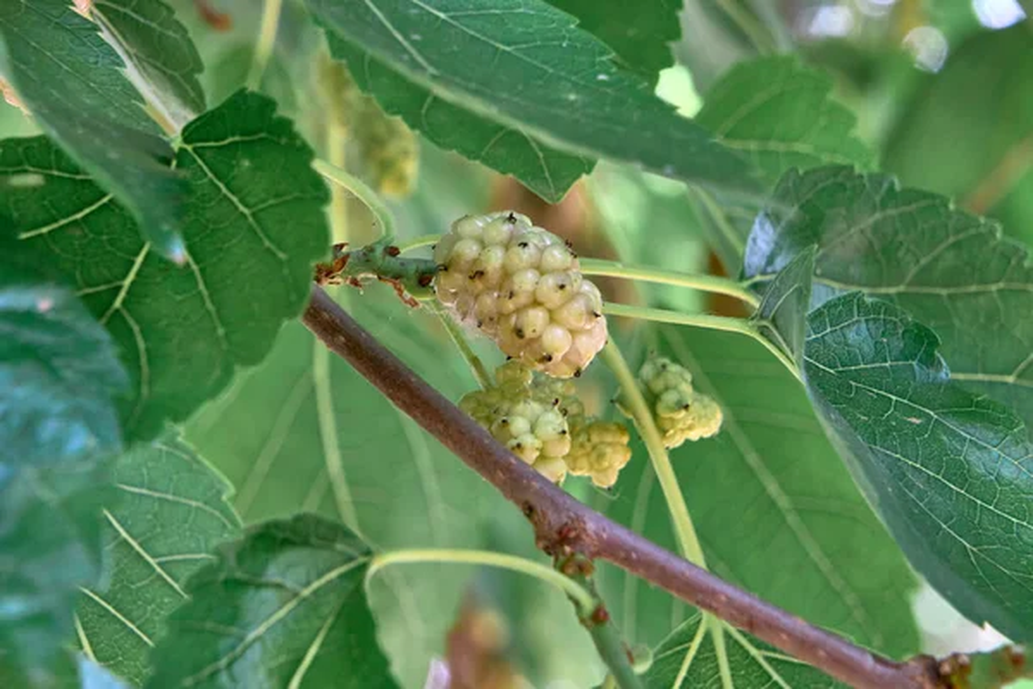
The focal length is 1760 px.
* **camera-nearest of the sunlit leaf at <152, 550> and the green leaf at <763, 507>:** sunlit leaf
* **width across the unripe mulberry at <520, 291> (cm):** 1
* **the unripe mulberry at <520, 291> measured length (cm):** 2
